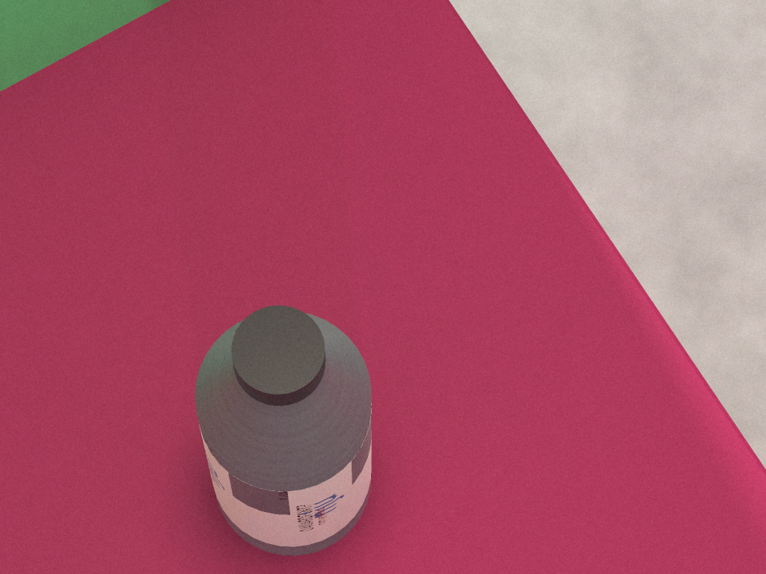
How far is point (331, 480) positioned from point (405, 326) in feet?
0.428

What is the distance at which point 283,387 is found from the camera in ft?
2.625

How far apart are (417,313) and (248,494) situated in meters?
0.138

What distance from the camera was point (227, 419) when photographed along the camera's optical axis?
2.732 feet

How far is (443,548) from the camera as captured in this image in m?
0.948

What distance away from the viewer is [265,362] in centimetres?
80.3

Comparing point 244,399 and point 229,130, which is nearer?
point 244,399

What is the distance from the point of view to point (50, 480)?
0.956 m

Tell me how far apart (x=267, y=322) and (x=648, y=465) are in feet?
0.699

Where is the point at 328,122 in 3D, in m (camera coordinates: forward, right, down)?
(1.005, -0.022, -0.066)

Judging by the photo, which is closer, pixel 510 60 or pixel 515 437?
pixel 515 437

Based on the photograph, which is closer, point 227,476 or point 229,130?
point 227,476

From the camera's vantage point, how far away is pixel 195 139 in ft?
3.288

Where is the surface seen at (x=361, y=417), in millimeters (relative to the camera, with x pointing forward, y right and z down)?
(845, -7, 44)

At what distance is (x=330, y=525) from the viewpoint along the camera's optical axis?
3.014ft

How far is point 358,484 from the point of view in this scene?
902 mm

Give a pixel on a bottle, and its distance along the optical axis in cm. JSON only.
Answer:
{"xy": [286, 430], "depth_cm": 82.5}

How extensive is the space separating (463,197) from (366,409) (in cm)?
17.0
